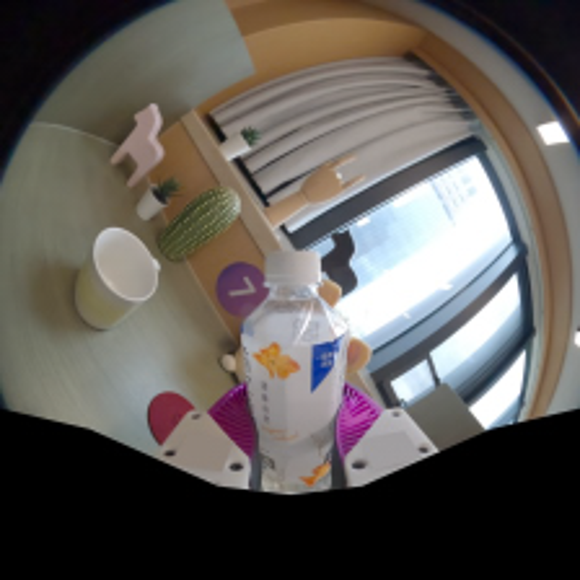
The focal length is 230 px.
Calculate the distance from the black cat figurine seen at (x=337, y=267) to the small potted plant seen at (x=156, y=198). roughly 42.3cm
